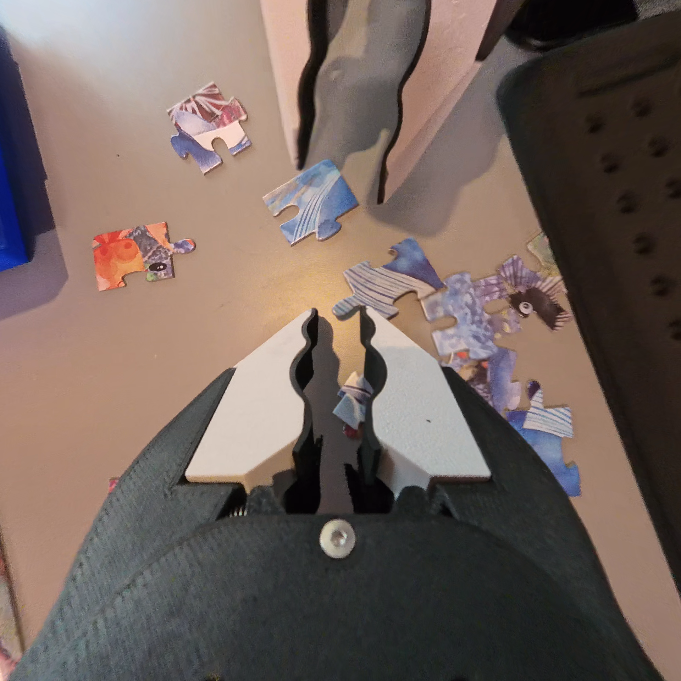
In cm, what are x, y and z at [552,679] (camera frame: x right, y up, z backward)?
(2.7, -4.3, -3.6)

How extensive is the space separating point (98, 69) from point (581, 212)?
294 millimetres

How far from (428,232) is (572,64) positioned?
104 mm

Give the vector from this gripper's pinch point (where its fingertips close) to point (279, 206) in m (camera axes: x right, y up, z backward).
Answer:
(-0.036, 0.063, -0.017)

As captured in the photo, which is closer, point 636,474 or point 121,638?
point 121,638

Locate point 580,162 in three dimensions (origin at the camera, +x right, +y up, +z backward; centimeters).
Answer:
(11.9, 8.9, -14.2)

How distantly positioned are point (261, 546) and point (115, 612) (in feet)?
0.069

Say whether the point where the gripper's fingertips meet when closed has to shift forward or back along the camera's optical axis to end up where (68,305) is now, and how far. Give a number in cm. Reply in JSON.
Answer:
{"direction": "forward", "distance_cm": 2.1}

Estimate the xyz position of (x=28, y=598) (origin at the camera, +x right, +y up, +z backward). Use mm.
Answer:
(-180, -148, -164)

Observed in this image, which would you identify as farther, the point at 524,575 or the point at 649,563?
the point at 649,563

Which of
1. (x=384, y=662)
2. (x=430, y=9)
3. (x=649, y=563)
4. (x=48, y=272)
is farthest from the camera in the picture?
(x=48, y=272)

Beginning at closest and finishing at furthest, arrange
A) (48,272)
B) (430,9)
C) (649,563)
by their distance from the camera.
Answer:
(430,9), (649,563), (48,272)

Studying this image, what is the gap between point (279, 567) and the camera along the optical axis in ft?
0.150

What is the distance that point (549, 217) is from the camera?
6.05 inches

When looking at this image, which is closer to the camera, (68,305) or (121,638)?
(121,638)

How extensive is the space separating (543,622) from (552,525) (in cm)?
1.9

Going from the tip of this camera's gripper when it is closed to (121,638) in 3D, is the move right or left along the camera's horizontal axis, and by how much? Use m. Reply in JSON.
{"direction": "left", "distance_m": 0.030}

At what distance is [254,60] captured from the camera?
0.174 metres

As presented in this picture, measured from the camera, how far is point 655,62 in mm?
141

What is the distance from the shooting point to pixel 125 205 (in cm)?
17.4

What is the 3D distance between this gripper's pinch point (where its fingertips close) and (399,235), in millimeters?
58

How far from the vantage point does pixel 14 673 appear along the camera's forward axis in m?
0.040

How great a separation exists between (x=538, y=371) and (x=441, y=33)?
153 millimetres

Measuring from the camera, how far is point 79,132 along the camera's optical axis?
0.582ft

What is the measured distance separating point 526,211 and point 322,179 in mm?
117

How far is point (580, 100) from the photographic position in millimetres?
143

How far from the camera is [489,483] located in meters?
0.062
